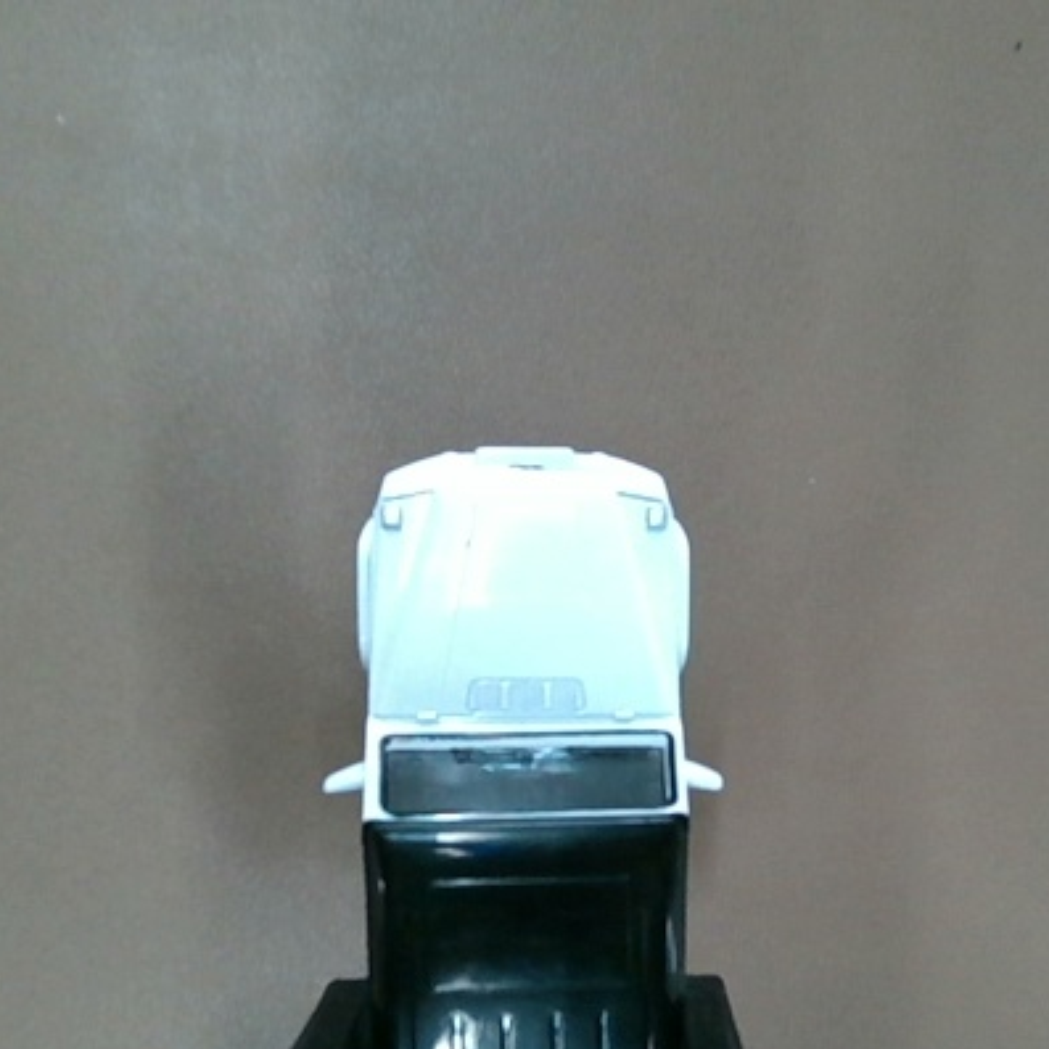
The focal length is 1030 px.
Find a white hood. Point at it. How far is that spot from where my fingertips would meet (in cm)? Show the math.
Where the fingertips would meet: pixel (527, 1032), depth ≈ 16.4 cm
White hood: pixel (524, 622), depth ≈ 14.9 cm
Forward = object depth - fingertip depth = 14.9 - 16.4 = -1.5 cm
Right of the fingertips ≈ 0.1 cm
Down from the fingertips ≈ -6.6 cm
Distance = √(forward² + right² + down²) = √((-1.5)² + 0.1² + (-6.6)²) = 6.8 cm
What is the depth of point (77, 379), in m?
0.165
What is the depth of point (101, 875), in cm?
17.3
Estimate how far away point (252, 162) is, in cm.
16.6
